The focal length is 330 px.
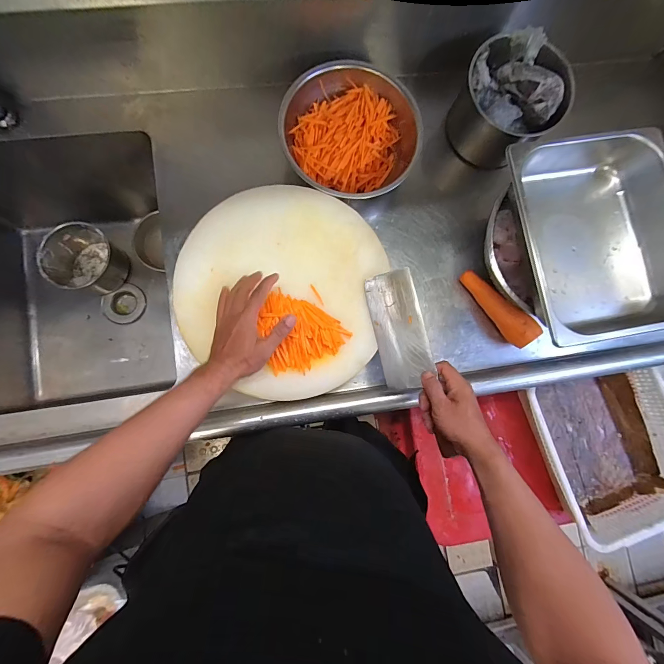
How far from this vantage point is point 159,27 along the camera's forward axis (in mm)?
528

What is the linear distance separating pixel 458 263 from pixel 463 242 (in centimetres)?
4.8

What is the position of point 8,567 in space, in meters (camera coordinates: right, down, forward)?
(-0.253, 0.184, 0.259)

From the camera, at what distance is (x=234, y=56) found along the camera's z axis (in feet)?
1.916

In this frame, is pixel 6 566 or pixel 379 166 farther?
pixel 379 166

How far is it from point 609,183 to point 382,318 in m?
0.452

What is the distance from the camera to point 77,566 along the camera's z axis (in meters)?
0.295

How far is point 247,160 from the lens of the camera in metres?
0.695

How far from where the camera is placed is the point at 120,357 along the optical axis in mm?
920

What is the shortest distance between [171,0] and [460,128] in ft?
1.733

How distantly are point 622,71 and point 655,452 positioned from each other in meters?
0.935

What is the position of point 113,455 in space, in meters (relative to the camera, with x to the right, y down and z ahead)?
(-0.228, 0.129, 0.346)

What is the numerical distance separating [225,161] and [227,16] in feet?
0.735

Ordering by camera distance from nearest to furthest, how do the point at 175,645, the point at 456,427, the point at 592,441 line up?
the point at 175,645, the point at 456,427, the point at 592,441

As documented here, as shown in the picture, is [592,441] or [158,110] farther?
[592,441]

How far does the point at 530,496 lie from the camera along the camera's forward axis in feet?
1.329

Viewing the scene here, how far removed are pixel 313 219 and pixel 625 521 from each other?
39.42 inches

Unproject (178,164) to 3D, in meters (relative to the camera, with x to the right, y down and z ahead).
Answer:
(-0.307, -0.336, 0.663)

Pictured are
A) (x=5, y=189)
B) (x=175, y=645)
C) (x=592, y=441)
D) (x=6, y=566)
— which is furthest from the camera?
(x=592, y=441)

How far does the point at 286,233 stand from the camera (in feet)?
1.865

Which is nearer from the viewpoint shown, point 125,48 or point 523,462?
point 125,48

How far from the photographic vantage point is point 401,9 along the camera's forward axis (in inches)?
24.54

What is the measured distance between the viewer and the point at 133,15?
0.517 meters
